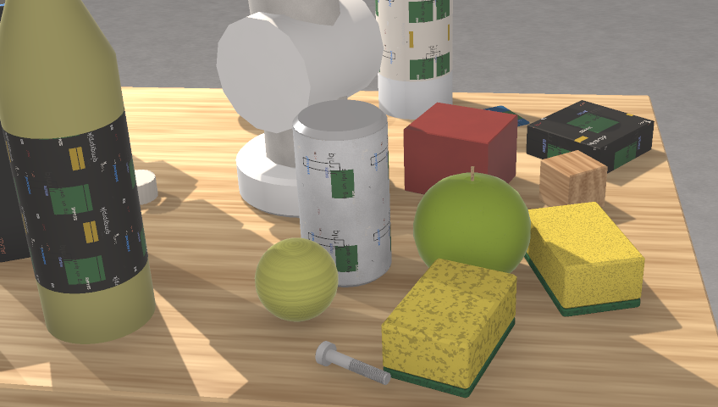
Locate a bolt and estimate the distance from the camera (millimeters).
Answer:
(349, 363), 617 millimeters

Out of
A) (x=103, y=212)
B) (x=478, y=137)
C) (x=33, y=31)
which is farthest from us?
(x=478, y=137)

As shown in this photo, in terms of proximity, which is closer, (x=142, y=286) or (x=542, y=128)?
(x=142, y=286)

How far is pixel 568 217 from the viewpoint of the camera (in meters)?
0.713

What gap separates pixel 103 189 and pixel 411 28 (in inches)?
16.48

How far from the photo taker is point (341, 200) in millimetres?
679

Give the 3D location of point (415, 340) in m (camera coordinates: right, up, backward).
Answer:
(0.034, -0.082, -0.596)

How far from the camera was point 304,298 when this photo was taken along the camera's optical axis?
648mm

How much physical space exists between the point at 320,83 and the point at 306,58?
0.97 inches

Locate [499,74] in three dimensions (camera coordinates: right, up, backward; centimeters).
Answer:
(41.3, 37.8, -290.2)

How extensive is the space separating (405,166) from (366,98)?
0.226 m

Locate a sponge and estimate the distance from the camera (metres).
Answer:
(450, 326), 0.597 metres

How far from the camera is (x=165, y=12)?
3624mm

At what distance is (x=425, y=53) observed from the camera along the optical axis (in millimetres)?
960

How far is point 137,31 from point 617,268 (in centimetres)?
298.7

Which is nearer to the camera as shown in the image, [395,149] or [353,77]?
[353,77]

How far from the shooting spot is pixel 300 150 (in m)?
0.678

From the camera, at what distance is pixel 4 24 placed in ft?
1.923

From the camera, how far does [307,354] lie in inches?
25.37
